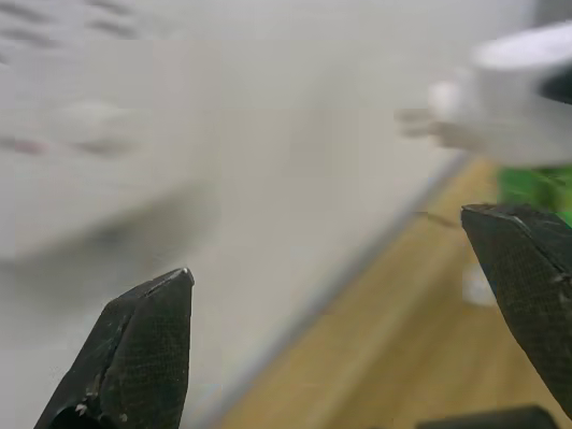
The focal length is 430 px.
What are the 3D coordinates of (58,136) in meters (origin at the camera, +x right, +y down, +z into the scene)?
(-0.069, -0.024, 0.128)

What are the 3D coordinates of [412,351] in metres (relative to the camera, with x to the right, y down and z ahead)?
(0.099, 0.107, 0.326)

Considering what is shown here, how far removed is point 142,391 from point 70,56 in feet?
0.325

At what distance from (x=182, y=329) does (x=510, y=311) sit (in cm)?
6.9

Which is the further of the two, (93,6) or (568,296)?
(93,6)

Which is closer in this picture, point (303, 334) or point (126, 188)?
point (126, 188)

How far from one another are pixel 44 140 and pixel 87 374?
0.282 ft

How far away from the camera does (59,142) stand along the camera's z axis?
12.9 cm

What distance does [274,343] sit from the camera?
326 millimetres

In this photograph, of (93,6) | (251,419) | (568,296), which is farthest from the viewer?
(251,419)

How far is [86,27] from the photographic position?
12.3 centimetres

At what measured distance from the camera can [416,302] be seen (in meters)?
0.375

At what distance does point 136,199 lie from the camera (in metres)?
0.160

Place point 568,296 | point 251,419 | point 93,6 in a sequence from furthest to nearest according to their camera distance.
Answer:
point 251,419
point 93,6
point 568,296

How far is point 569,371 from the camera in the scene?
6.6cm

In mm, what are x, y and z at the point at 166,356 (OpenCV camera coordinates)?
(-23, 27, 81)

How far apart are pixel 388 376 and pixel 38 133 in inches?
10.73

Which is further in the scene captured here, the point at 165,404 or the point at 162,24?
the point at 162,24

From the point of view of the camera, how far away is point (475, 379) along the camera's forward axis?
30.6 cm

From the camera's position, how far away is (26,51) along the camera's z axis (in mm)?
114

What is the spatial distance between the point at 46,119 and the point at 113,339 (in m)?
0.081

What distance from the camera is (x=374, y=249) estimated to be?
1.442 ft
